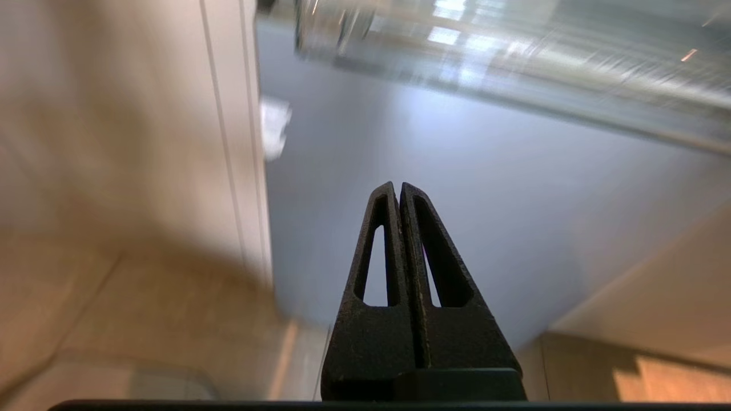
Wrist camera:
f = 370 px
**Question:** how far away is pixel (139, 333) from the camera in this shot
A: 3660 mm
B: 7435 mm
C: 887 mm
D: 1802 mm
**Answer:** C

**Question:** Check whether the distance from the camera to the blue fridge door near (486, 200) is below 900 mm.
A: No
B: Yes
**Answer:** B

**Question:** Now find how far the blue fridge door near (486, 200) is from pixel (459, 42).
A: 142 mm
B: 234 mm
**Answer:** B

**Question:** Measure pixel (477, 207) to pixel (653, 67), straight line.
A: 942 mm
B: 492 mm
C: 257 mm
**Answer:** C

**Question:** How far off is pixel (434, 43) from whoever took this picture?
A: 262 mm
B: 374 mm
C: 532 mm
**Answer:** B

**Question:** Work out how far pixel (477, 207) is from the camera's viewpoint.
A: 287 mm
B: 153 mm
C: 539 mm
**Answer:** C

**Question:** How far from the camera would you say pixel (459, 42) is?
A: 92 mm
B: 232 mm
C: 146 mm
D: 370 mm
**Answer:** D

